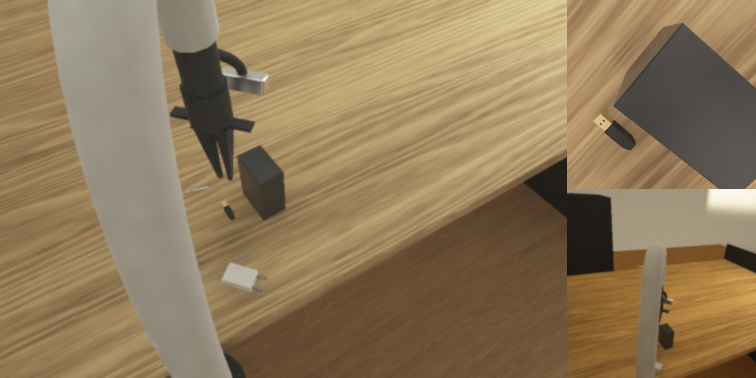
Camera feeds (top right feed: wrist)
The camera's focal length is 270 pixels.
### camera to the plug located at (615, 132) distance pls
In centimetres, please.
20.0 centimetres, roughly.

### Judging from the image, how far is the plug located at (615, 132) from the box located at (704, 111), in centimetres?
Looks like 10.4 centimetres.

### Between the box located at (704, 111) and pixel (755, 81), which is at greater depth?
Pixel (755, 81) lies farther out.

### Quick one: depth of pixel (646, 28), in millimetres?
Somewhere near 197 millimetres.

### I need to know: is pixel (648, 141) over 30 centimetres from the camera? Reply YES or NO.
NO.

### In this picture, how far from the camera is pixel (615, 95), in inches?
I'd estimate 8.1 inches.

